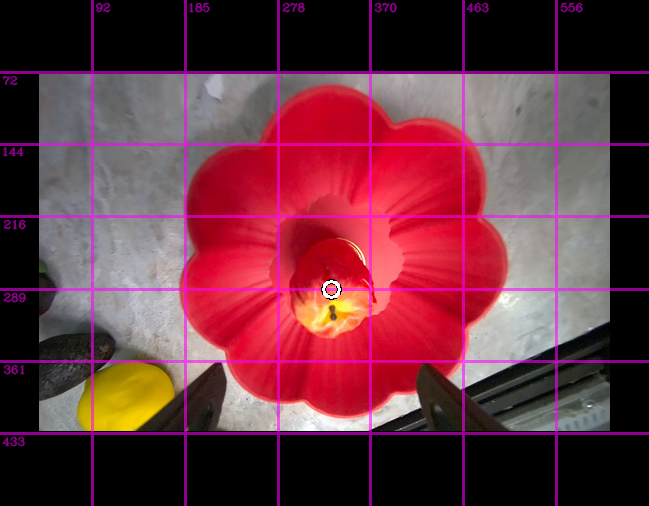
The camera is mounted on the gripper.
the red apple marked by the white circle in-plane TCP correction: 10 mm to the right, 8 mm up
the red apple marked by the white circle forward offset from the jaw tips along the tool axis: 52 mm
